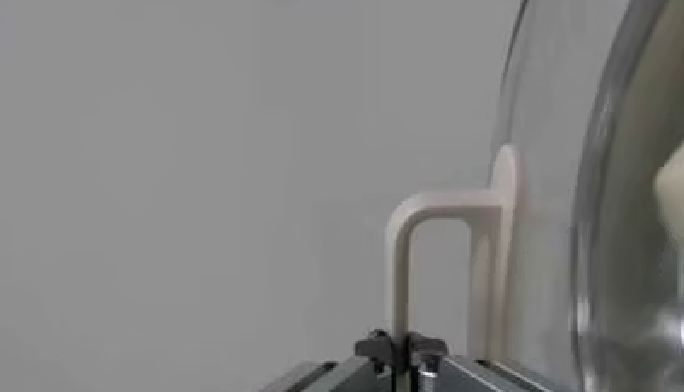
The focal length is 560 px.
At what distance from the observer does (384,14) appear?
53.7 centimetres

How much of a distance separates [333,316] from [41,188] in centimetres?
32.9

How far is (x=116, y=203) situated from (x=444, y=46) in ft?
1.190

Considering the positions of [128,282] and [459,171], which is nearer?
[459,171]

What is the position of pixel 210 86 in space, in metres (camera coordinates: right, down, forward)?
(-0.129, -0.108, 0.566)

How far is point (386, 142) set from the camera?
1.797 feet

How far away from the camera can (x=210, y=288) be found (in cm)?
58.2

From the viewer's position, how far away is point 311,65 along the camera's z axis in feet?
1.805

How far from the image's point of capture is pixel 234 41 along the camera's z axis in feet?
1.835

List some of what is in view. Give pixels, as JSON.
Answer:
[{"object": "lid", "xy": [568, 236]}]

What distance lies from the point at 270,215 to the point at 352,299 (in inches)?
4.64

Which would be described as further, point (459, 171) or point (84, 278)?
point (84, 278)

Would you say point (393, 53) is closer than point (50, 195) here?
Yes

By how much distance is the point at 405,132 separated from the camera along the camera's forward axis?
54.5cm

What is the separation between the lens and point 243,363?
1.925 feet

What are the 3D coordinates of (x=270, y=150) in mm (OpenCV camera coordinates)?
(-70, -44, 563)

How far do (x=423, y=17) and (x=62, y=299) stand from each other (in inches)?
18.39

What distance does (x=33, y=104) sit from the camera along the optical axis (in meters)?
0.585
